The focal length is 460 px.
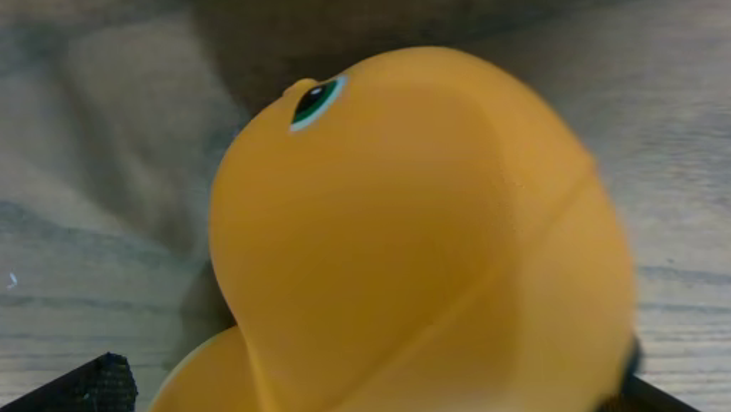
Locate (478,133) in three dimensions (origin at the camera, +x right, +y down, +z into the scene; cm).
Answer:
(1.5, -0.9, 6.2)

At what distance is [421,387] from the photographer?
0.062 meters

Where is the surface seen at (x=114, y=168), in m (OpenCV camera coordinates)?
(-0.059, -0.009, 0.105)

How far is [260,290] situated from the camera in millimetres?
65

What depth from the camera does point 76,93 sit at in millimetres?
96

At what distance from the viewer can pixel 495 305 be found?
0.060 meters

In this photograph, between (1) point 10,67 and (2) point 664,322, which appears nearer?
(1) point 10,67

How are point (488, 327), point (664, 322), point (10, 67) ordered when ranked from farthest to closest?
point (664, 322)
point (10, 67)
point (488, 327)

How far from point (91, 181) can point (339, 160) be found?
0.075 metres

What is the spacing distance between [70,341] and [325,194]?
4.55 inches

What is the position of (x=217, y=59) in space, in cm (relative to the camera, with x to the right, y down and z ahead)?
(-3.1, -3.0, 9.4)

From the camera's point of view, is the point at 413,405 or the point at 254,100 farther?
the point at 254,100

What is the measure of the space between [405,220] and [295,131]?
0.071 ft

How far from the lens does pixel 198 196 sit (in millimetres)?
111

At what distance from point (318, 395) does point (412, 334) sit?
0.054ft

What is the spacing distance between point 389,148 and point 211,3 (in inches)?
2.10

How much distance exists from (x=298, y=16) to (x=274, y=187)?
43 millimetres

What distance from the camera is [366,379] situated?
6.2cm

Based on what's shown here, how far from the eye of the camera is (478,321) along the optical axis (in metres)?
0.061

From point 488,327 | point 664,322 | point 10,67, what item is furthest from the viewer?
point 664,322

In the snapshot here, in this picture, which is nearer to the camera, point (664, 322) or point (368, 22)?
point (368, 22)

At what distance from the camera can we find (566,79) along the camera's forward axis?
0.336 feet

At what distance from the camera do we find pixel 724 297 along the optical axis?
14.0 cm
